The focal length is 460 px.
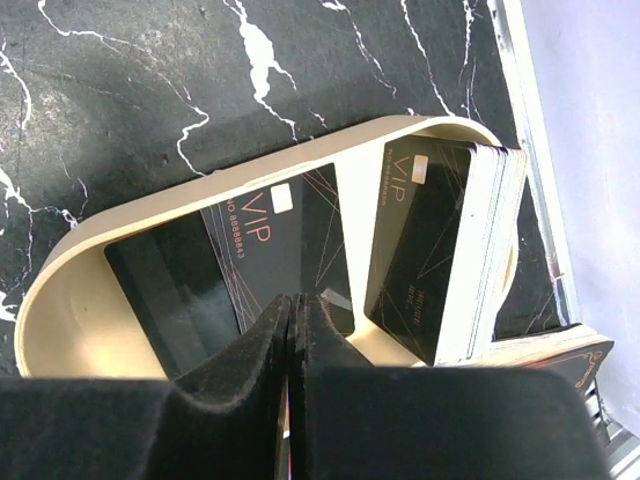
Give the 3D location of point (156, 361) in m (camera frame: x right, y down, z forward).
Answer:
(-0.067, 0.050, 0.185)

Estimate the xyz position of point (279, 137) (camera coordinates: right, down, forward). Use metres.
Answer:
(-0.017, -0.042, 0.189)

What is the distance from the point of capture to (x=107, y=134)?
164mm

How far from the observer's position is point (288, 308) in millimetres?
127

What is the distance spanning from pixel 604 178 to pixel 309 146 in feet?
0.65

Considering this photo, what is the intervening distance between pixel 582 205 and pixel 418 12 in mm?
180

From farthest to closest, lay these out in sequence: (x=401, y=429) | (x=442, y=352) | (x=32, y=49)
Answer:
(x=442, y=352), (x=32, y=49), (x=401, y=429)

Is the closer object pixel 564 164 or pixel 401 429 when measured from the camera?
pixel 401 429

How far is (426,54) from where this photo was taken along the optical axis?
20.5 cm

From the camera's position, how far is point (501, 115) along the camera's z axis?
231 millimetres

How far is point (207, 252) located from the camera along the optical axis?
180 millimetres

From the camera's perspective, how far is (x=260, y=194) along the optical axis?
183 millimetres

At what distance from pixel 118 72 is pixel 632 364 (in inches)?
15.46

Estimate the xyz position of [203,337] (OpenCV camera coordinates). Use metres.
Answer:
(-0.049, 0.041, 0.189)

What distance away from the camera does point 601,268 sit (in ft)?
1.04

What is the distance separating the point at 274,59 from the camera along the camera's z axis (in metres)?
0.18

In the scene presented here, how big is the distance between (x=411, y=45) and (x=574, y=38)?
10.3cm

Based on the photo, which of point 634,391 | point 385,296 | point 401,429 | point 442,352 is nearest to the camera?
point 401,429

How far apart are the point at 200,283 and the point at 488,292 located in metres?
0.11

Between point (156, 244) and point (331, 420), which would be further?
point (156, 244)

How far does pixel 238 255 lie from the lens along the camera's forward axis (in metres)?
0.19

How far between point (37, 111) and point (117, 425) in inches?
6.20

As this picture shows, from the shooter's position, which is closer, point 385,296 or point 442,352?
point 442,352
